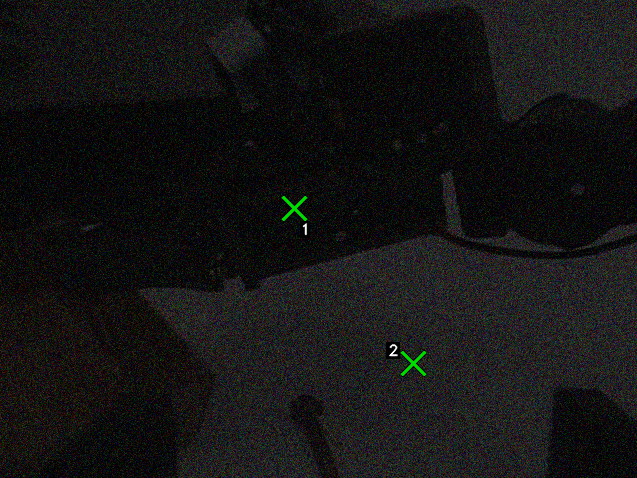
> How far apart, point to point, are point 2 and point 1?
Approximately 23 cm.
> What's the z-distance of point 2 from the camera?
Approximately 57 cm.
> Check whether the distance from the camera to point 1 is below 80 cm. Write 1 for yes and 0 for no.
1
